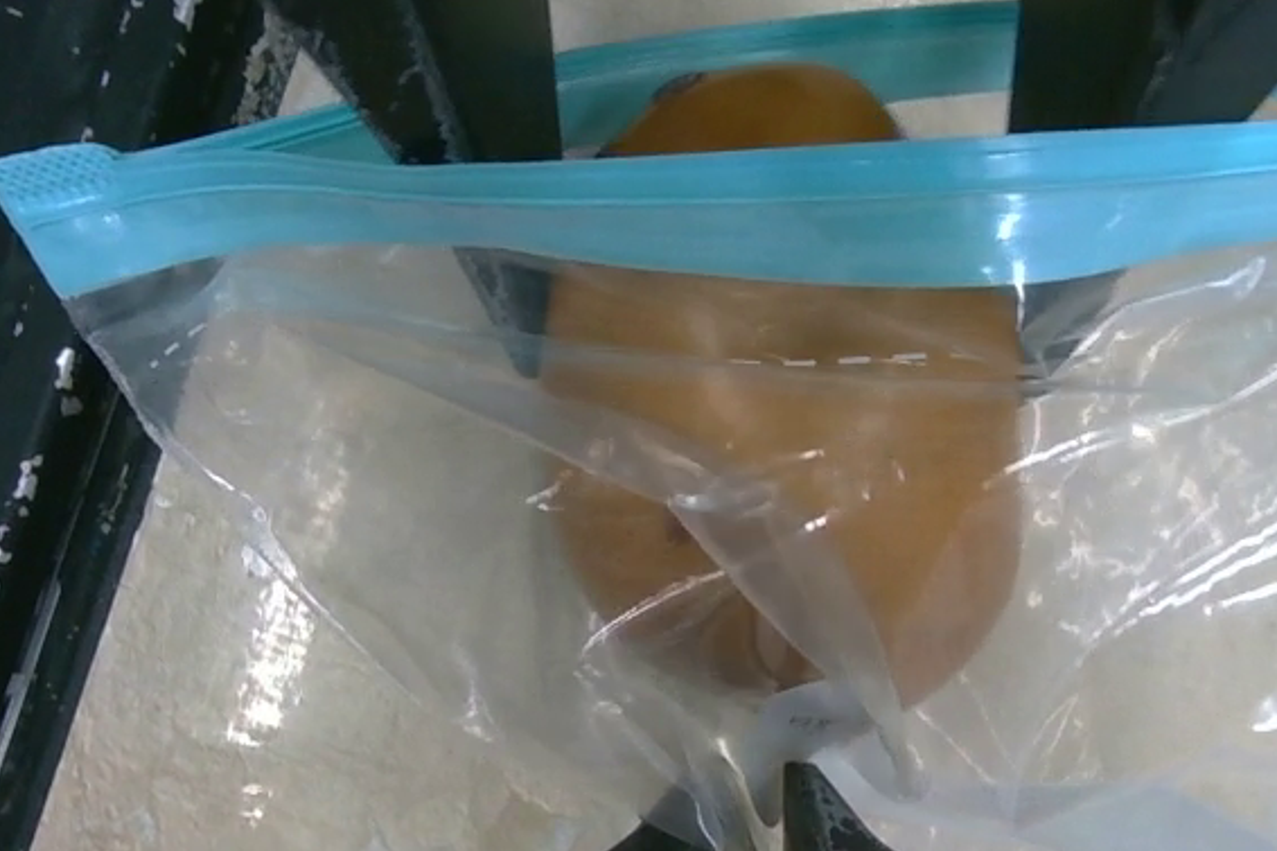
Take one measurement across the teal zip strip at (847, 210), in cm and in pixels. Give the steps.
True size ≈ 1.2 cm
Opposite edges: (846, 148), (849, 284)
Apparent size = √((849 - 846)² + (284 - 148)²) = 136 px
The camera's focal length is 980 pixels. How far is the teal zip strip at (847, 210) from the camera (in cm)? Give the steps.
Depth = focal length × true size / apparent size = 980 × 1.2 / 136 = 8.6 cm
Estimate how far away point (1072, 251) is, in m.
0.092
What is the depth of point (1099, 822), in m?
0.188
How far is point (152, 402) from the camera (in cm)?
16.0
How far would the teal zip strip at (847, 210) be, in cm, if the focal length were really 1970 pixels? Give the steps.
Depth = focal length × true size / apparent size = 1970 × 1.2 / 136 = 17.4 cm
